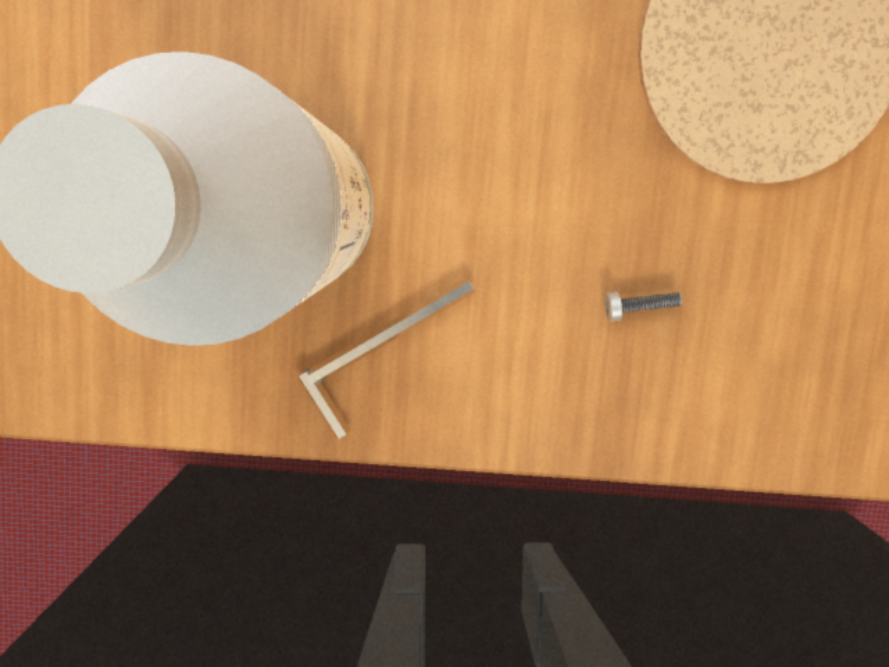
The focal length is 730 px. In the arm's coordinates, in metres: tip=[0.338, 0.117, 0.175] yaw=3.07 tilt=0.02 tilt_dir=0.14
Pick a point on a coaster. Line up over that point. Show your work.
Coaster: pixel (766, 81)
Where the gripper would land: (452, 377)
Error right in the image ≈ 0.116 m
Error up in the image ≈ 0.116 m
Image right, in the arm's axes = (cos(yaw), sin(yaw)) = (cos(3.07), sin(3.07)) = (-0.997, 0.072)
Image up, in the arm's axes = (-sin(yaw), cos(yaw)) = (-0.072, -0.997)
Move = error right × image right + error up × image up = 0.116 × (-0.997, 0.072) + 0.116 × (-0.072, -0.997) = (-0.124, -0.107) m
New position = tip + move = (0.338, 0.117) + (-0.124, -0.107) = (0.214, 0.010) m
Distance to move = √((-0.124)² + (-0.107)²) = 0.164 m
Lined up before the move (within 0.02 m)? 0.164 ≥ 0.02, so no
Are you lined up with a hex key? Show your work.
Hex key: pixel (372, 345)
Where the gripper would land: (452, 377)
Error right in the image ≈ -0.032 m
Error up in the image ≈ 0.015 m
Image right, in the arm's axes = (cos(yaw), sin(yaw)) = (cos(3.07), sin(3.07)) = (-0.997, 0.072)
Image up, in the arm's axes = (-sin(yaw), cos(yaw)) = (-0.072, -0.997)
Move = error right × image right + error up × image up = -0.032 × (-0.997, 0.072) + 0.015 × (-0.072, -0.997) = (0.031, -0.017) m
New position = tip + move = (0.338, 0.117) + (0.031, -0.017) = (0.369, 0.100) m
Distance to move = √(0.031² + (-0.017)²) = 0.035 m
Lined up (within 0.02 m)? 0.035 ≥ 0.02, so no
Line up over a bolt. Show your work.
Bolt: pixel (638, 303)
Where the gripper would land: (452, 377)
Error right in the image ≈ 0.072 m
Error up in the image ≈ 0.032 m
Image right, in the arm's axes = (cos(yaw), sin(yaw)) = (cos(3.07), sin(3.07)) = (-0.997, 0.072)
Image up, in the arm's axes = (-sin(yaw), cos(yaw)) = (-0.072, -0.997)
Move = error right × image right + error up × image up = 0.072 × (-0.997, 0.072) + 0.032 × (-0.072, -0.997) = (-0.074, -0.027) m
New position = tip + move = (0.338, 0.117) + (-0.074, -0.027) = (0.264, 0.090) m
Distance to move = √((-0.074)² + (-0.027)²) = 0.079 m
Lined up before the move (within 0.02 m)? 0.079 ≥ 0.02, so no
